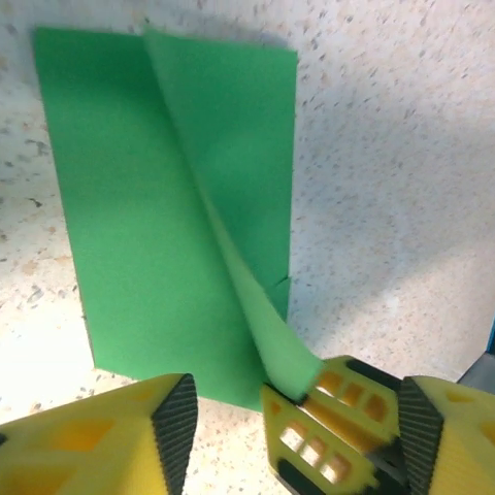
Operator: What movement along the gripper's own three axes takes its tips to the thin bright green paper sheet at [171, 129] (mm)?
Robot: About 43 mm left, 47 mm up and 71 mm forward.
